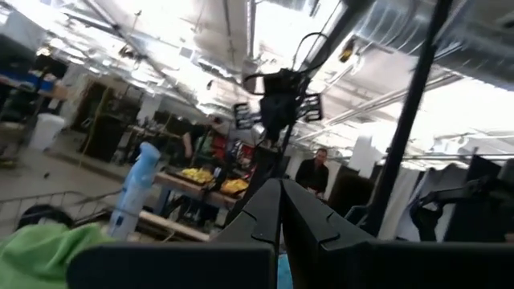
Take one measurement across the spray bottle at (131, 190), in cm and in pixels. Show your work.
Actual size: about 5.9 cm
Edge pixels: (123, 187), (147, 196)
Size in pixels = sqrt((147 - 123)^2 + (196 - 187)^2) = 26 px
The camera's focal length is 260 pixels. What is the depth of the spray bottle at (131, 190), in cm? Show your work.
Distance from the camera = focal length * actual size / size in pixels = 260 * 5.9 / 26 = 59.0 cm
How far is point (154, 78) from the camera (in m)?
5.457
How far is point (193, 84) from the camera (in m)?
5.632
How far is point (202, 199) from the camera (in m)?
1.771
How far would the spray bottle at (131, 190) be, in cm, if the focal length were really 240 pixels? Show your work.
Distance from the camera = focal length * actual size / size in pixels = 240 * 5.9 / 26 = 54.5 cm
